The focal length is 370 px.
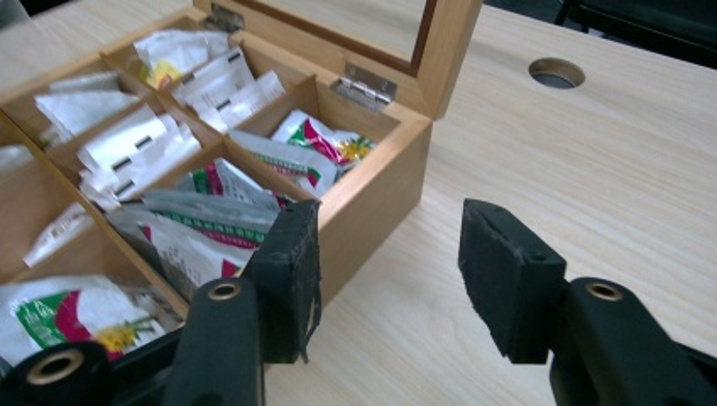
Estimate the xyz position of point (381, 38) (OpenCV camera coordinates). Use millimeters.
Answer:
(25, -175, 390)

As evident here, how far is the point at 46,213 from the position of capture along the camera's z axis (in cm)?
21.0

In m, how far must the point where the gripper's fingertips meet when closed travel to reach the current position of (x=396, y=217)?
0.126

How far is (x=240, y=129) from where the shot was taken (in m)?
0.201

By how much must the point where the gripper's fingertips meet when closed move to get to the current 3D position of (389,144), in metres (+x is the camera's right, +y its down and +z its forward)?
(0.008, -0.036, 0.077)

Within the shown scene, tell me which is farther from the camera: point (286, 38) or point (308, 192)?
point (286, 38)

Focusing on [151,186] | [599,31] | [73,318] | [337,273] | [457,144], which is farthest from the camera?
[599,31]

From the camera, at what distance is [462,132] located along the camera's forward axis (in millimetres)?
300

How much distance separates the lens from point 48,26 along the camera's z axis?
1.427 feet

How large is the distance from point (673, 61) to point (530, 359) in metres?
0.417

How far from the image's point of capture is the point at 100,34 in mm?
418

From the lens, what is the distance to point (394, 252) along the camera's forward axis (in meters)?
0.236

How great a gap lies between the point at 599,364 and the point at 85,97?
28.1cm

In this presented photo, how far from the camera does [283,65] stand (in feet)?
0.782

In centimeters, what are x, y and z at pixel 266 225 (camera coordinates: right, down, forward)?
(-3.9, 1.0, 15.9)

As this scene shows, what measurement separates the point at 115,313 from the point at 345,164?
126mm

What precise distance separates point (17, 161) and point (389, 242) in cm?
22.2

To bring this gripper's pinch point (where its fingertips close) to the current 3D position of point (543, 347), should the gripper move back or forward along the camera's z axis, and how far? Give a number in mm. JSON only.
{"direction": "back", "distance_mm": 38}

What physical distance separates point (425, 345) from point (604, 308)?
15.2 cm

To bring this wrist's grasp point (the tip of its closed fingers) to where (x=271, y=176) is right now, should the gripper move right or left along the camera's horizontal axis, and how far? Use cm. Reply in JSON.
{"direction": "left", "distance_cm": 5.1}

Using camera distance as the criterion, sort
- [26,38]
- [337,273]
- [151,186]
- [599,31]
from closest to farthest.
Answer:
[151,186]
[337,273]
[26,38]
[599,31]

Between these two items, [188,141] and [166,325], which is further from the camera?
[188,141]

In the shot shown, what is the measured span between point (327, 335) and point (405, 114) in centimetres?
13.1

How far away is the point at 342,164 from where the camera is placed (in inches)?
7.89

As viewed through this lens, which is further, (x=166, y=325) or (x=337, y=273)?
(x=337, y=273)

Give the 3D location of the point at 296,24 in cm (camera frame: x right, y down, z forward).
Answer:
(-3.9, -11.5, 23.7)

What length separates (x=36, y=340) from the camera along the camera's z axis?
0.137 meters
